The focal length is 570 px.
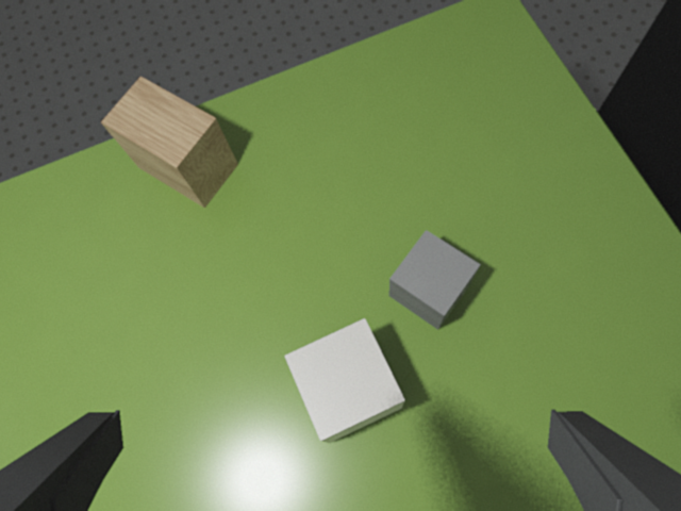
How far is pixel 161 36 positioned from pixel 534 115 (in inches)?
49.18

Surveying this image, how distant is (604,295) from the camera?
1.348 ft

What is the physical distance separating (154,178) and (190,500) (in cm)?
25.0

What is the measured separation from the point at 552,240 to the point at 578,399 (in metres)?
0.116

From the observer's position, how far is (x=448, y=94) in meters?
0.476

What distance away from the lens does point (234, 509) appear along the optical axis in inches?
14.92

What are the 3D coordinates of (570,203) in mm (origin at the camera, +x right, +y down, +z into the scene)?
(174, -39, 436)

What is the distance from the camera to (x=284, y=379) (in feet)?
1.331

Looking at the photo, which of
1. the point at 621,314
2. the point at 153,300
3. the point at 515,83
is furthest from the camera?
the point at 515,83

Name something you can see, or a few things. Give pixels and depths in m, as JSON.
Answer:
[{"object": "block", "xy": [432, 279], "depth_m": 0.379}, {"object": "cube", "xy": [345, 381], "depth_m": 0.348}]

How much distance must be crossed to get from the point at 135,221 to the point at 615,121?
712mm

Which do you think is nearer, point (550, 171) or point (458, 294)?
point (458, 294)

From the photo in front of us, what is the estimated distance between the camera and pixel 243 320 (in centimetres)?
42.2

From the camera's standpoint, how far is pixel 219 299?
0.429 m

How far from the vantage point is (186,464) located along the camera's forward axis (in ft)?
1.282

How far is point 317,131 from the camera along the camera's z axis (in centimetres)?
47.2

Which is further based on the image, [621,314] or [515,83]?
[515,83]

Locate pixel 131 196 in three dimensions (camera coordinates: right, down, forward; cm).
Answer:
(-17.1, -4.8, 46.4)
